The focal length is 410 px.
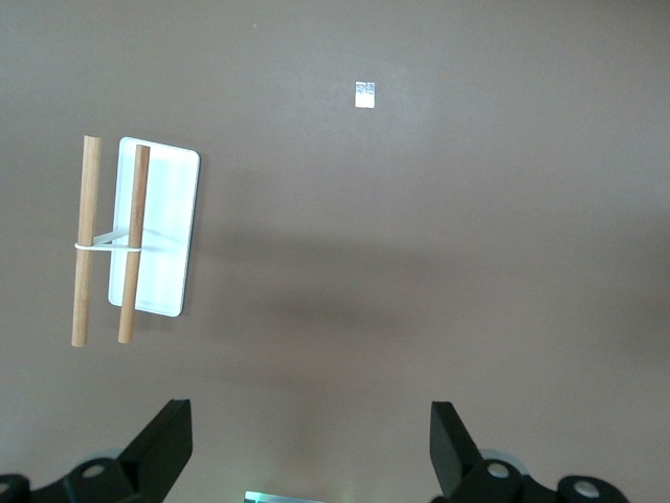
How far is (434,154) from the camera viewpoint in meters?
0.53

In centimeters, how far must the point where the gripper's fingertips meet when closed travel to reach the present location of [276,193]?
41.7

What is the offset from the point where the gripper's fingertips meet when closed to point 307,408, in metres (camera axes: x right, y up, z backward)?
(-0.037, -0.171, -0.458)

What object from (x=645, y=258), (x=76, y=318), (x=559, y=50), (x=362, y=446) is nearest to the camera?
(x=76, y=318)

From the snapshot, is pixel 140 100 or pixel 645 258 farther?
pixel 645 258

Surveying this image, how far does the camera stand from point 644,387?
1.976 ft

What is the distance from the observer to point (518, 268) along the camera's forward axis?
1.855 feet

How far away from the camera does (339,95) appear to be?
1.702 ft

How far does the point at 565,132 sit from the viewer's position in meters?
0.52

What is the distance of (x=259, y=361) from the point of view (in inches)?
23.83

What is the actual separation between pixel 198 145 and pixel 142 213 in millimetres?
133

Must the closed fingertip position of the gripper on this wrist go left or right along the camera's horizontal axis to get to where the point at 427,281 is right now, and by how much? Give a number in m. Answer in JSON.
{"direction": "right", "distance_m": 0.136}

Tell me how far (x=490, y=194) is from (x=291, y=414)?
43.6 centimetres

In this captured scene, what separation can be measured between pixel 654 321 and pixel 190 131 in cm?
70.2

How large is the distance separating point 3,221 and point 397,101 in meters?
0.57

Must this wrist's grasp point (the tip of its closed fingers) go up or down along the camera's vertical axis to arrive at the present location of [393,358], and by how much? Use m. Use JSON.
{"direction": "down", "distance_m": 0.090}

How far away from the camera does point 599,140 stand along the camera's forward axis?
20.64 inches

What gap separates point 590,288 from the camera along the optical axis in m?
0.57

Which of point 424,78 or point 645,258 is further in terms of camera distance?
point 645,258

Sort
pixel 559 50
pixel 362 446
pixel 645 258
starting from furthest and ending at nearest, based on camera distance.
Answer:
pixel 362 446 > pixel 645 258 > pixel 559 50

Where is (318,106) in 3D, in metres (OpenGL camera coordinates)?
(-0.025, 0.193, -0.522)

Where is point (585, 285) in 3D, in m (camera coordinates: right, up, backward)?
(0.349, -0.042, -0.569)

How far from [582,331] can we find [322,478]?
18.05 inches

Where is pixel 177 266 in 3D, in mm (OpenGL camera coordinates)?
(-225, -15, -565)

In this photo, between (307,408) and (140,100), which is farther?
(307,408)

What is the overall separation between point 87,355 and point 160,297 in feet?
0.53

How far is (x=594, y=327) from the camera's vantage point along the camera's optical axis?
0.58 meters
